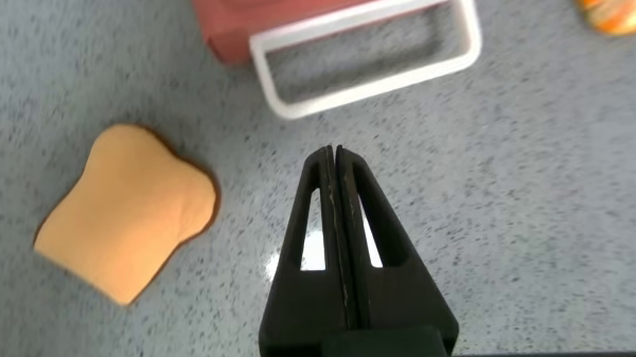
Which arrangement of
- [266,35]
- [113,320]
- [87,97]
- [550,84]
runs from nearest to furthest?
[266,35] → [87,97] → [113,320] → [550,84]

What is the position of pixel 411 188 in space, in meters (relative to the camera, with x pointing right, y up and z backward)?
(0.076, -0.008, -0.282)

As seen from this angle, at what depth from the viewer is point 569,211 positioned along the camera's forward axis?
1.002ft

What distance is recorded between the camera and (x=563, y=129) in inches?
11.64

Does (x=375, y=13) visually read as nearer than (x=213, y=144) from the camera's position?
Yes

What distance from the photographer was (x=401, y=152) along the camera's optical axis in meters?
0.278

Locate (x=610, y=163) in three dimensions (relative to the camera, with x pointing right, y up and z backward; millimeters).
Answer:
(255, 13, -306)

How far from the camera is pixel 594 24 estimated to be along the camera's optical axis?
28.6 cm

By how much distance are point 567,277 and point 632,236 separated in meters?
0.070

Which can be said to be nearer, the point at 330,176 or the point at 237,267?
the point at 330,176

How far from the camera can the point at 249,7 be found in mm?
176

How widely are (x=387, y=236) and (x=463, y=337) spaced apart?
0.901 feet

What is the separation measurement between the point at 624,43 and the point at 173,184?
1.255 ft

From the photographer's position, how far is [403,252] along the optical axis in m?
0.080

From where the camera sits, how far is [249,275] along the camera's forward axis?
0.891ft

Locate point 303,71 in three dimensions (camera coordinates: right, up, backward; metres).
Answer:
(-0.011, 0.081, -0.259)

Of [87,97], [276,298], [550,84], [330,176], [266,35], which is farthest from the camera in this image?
[550,84]

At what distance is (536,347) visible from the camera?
31.7 cm

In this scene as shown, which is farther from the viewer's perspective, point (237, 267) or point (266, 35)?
point (237, 267)

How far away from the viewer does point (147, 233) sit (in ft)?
0.770

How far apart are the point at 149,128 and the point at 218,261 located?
113 millimetres

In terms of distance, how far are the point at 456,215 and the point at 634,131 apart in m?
0.176

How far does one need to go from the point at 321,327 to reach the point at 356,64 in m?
0.233
